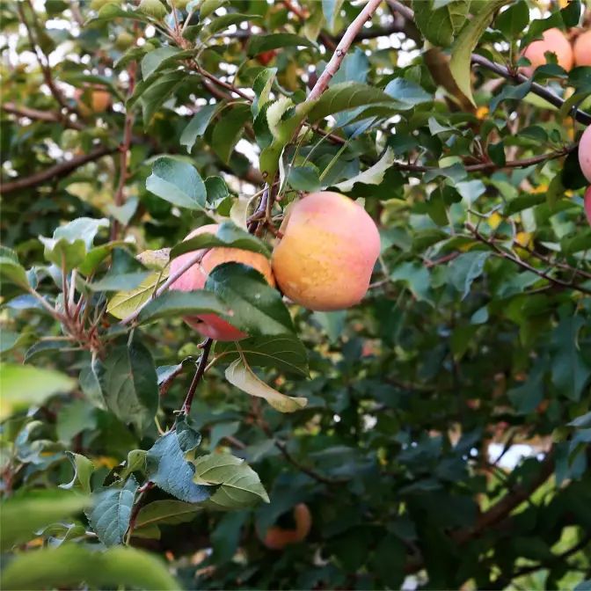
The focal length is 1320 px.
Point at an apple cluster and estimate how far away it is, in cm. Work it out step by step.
Pixel: (297, 259)
Edges: (170, 288), (377, 233)
Size in pixels = √((377 - 170)² + (288 - 233)²) = 214 px
Physical size ≈ 13.0 cm
Distance = focal length × physical size / size in pixels = 1320 × 13.0 / 214 = 80.2 cm
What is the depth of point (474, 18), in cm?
96.0
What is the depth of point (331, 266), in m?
0.80
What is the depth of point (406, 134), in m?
1.07
